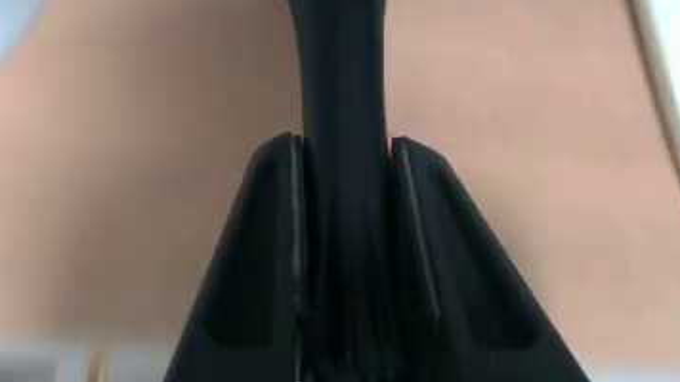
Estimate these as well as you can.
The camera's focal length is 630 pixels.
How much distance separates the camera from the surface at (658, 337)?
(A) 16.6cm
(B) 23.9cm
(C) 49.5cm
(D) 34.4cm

A

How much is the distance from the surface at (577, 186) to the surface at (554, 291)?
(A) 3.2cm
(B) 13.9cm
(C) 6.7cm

A

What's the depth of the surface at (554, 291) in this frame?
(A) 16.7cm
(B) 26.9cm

A

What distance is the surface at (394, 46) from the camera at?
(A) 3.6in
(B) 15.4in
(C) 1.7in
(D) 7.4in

D

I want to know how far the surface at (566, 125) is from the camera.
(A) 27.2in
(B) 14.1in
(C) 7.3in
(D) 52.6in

C

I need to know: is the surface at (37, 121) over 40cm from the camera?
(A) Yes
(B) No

B

